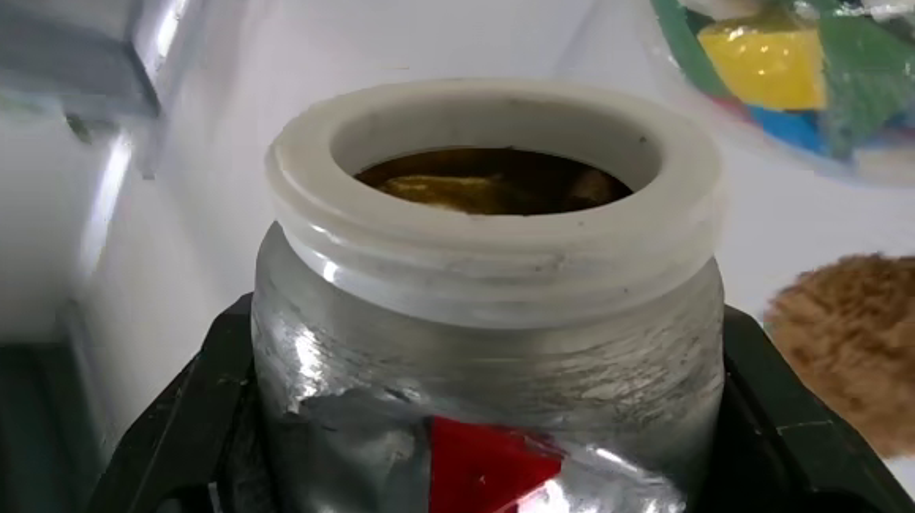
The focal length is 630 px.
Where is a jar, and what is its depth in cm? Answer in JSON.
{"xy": [492, 389], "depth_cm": 5.6}
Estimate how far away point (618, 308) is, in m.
0.055
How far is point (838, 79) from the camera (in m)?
0.170
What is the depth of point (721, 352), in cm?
6.5
